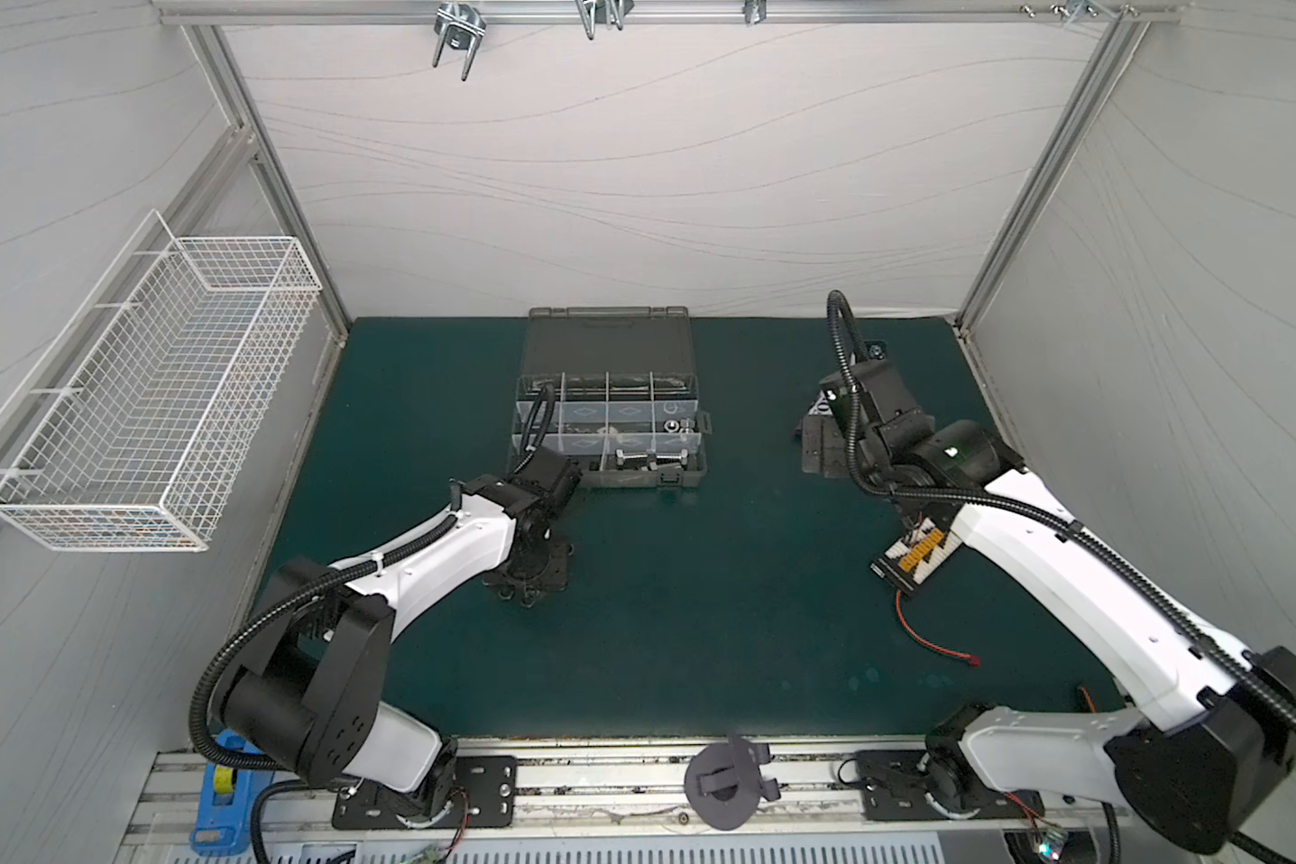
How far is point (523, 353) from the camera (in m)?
1.168
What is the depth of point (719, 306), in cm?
124.9
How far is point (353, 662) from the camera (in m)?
0.433
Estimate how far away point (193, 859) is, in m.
0.711
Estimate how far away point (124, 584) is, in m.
0.729
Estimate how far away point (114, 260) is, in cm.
68.3
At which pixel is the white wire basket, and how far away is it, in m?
(135, 433), 0.695 m
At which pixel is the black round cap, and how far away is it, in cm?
(724, 783), 74.0 cm
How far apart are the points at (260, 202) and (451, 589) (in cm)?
76.9
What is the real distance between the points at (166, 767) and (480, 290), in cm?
81.3
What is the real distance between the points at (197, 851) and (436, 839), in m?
0.252
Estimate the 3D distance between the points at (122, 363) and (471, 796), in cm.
60.5
